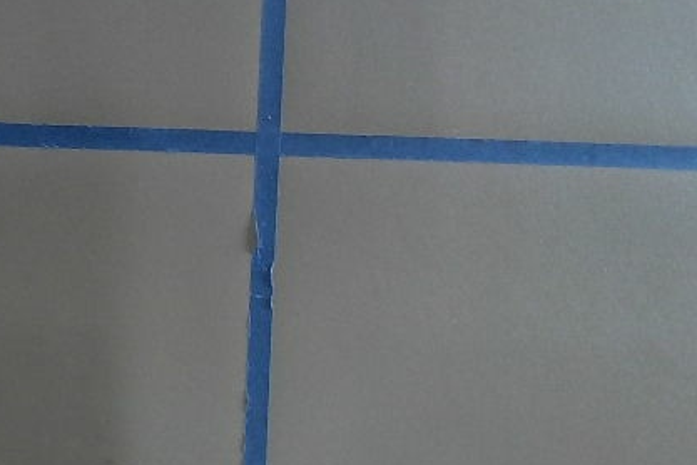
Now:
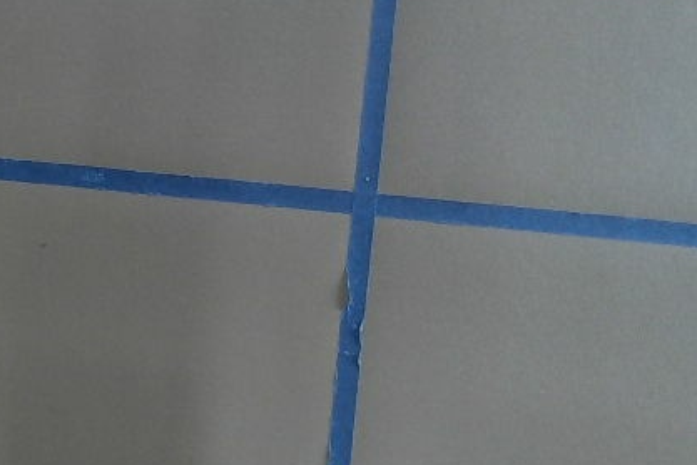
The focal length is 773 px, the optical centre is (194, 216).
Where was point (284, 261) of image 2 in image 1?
[190, 208]
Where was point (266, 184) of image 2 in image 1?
[166, 130]
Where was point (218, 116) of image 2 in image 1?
[112, 61]
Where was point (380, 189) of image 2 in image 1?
[283, 128]
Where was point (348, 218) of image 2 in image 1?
[252, 159]
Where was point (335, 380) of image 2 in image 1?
[248, 325]
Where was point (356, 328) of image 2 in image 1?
[267, 271]
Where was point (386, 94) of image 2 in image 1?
[284, 29]
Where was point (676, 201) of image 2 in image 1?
[577, 122]
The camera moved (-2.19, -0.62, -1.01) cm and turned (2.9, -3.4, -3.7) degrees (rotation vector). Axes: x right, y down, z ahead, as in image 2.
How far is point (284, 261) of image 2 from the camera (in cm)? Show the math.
Match in image 1: (190, 208)
Lens distortion: small
Without the rotation = (190, 208) rotated by (-2.9, 3.4, 3.7) degrees = (235, 248)
Parallax in x = 235 - 284 = -49 px
Pixels from centre = 235 - 194 = 41 px
Depth = (focal length * move right - pixels from centre * move ahead) / parallax = (773 * (-2.19) - 41 * (-1.01)) / (-49) = (-1692.87 - (-41.41)) / (-49) = -1651.46 / (-49) = 33.7 cm
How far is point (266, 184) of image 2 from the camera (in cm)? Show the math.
Match in image 1: (166, 130)
Lens distortion: small
Without the rotation = (166, 130) rotated by (-2.9, 3.4, 3.7) degrees = (216, 169)
Parallax in x = 216 - 266 = -50 px
Pixels from centre = 216 - 194 = 22 px
Depth = (focal length * move right - pixels from centre * move ahead) / parallax = (773 * (-2.19) - 22 * (-1.01)) / (-50) = (-1692.87 - (-22.22)) / (-50) = -1670.65 / (-50) = 33.4 cm
